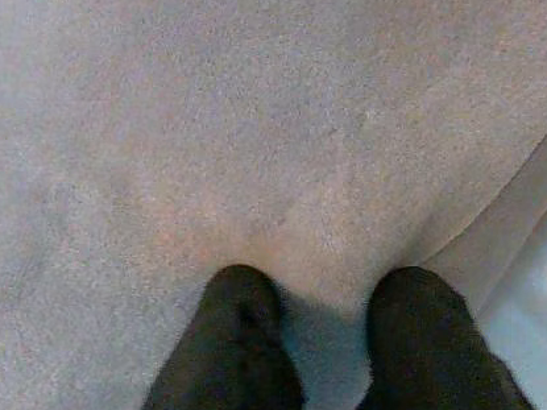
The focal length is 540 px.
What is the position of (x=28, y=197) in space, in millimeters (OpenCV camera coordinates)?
(-52, -2, 115)

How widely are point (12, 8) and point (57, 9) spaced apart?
0.015 metres

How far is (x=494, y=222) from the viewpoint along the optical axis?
89 millimetres

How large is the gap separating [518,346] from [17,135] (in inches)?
4.99

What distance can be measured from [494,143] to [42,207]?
0.089 meters

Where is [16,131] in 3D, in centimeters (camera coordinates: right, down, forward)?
(-5.6, -1.6, 11.8)

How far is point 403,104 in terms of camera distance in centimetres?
8.8

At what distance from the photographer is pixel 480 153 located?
86 mm

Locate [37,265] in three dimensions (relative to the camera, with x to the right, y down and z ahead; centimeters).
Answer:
(-4.9, 1.3, 11.2)

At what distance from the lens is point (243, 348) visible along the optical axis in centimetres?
7.2

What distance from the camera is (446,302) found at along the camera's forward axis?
2.94 inches

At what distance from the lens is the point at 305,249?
9.1cm

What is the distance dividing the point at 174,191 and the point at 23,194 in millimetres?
38

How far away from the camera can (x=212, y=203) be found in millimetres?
98

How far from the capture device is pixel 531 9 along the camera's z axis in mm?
84

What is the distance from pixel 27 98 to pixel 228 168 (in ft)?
0.171

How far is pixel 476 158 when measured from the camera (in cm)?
8.6

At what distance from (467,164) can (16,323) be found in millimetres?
95

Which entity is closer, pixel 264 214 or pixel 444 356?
pixel 444 356

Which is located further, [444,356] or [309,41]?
[309,41]

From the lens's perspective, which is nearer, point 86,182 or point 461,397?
point 461,397
